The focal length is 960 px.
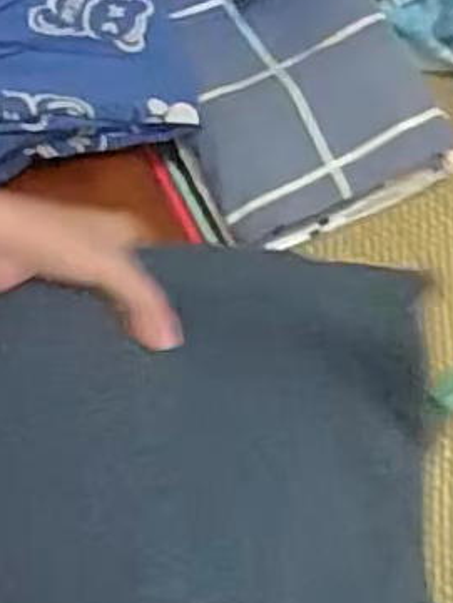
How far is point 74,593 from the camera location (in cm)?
48.7

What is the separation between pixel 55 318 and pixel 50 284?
0.018m

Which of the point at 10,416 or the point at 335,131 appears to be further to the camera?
the point at 335,131

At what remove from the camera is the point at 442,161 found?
753 mm

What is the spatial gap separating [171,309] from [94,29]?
0.343 meters

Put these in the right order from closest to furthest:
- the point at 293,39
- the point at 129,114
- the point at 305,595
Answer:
1. the point at 305,595
2. the point at 129,114
3. the point at 293,39

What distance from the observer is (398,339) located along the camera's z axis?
49.5cm

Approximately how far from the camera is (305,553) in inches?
19.17

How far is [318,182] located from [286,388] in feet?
0.908

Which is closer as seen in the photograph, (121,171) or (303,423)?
(303,423)

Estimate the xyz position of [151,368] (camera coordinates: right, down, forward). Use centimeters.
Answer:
(-4.0, 3.4, 50.2)

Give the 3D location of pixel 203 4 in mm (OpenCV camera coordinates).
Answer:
(-19, -253, 796)

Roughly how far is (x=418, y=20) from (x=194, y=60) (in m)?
0.197

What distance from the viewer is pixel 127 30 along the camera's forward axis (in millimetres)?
749

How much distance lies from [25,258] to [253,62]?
350 mm

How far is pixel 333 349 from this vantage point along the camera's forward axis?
19.61 inches

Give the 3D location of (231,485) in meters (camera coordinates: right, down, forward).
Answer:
(0.002, 0.093, 0.497)

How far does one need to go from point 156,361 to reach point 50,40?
1.126 feet

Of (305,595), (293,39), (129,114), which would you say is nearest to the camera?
(305,595)

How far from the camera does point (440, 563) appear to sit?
2.271 ft

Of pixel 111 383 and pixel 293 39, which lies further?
pixel 293 39

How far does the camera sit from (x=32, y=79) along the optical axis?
2.315ft

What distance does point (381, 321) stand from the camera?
1.624ft
